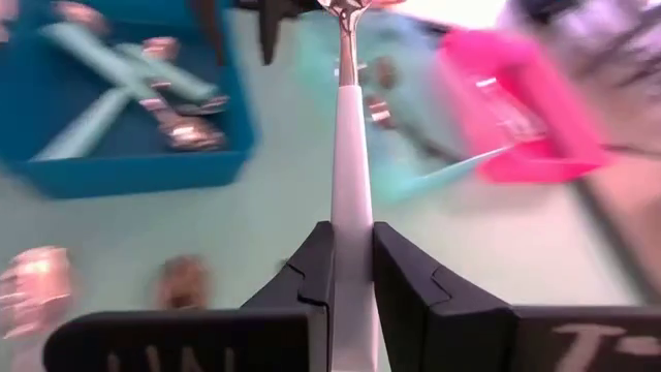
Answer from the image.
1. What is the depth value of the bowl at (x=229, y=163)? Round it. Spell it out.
thirty centimetres
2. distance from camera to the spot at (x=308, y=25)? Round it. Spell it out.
forty-two centimetres
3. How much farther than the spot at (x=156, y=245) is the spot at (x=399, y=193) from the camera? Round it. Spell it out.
twelve centimetres
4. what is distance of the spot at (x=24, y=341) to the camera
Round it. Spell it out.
twenty-two centimetres
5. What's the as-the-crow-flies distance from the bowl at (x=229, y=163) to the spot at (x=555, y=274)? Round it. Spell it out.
forty centimetres
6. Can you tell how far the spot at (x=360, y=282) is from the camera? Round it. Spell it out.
ten centimetres
